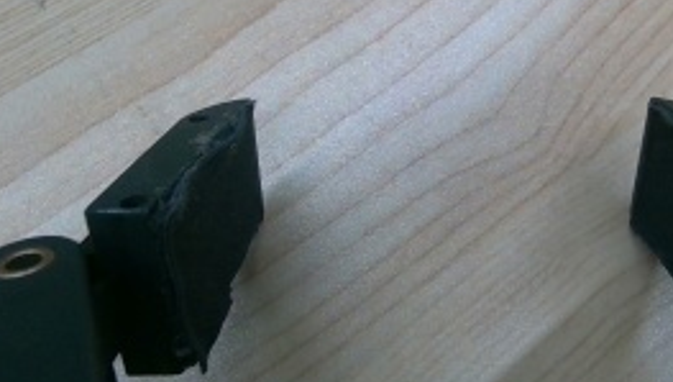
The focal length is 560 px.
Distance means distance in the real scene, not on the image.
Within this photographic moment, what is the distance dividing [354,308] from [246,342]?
0.061ft

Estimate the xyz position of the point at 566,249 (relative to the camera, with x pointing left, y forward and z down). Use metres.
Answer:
(-0.042, 0.097, 0.011)

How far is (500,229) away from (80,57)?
9.4 centimetres

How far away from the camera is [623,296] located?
93mm

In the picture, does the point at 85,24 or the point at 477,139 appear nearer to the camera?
the point at 477,139

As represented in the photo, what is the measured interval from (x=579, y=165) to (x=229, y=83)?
0.073 m

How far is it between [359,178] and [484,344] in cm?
3.7

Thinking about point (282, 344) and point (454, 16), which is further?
point (454, 16)

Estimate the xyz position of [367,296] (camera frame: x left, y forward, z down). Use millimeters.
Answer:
(-6, 98, 18)

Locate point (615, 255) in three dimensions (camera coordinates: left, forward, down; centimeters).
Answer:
(-5.0, 9.5, 1.2)

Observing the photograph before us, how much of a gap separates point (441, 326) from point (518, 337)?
1.3 cm

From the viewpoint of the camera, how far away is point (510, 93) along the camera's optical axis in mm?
109

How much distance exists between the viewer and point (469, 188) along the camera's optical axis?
0.103 meters

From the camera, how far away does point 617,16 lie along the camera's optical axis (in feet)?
0.371

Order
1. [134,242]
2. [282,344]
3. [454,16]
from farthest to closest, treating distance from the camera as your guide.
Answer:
[454,16] > [282,344] > [134,242]

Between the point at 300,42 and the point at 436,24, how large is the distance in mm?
30

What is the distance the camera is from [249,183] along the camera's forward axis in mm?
88

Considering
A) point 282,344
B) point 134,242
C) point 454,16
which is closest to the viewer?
point 134,242

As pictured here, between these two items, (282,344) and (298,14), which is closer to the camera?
(282,344)

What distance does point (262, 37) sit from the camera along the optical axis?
121mm

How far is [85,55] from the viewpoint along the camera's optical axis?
12.4 cm

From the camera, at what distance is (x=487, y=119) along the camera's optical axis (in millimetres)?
108

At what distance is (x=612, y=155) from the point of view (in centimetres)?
10.2
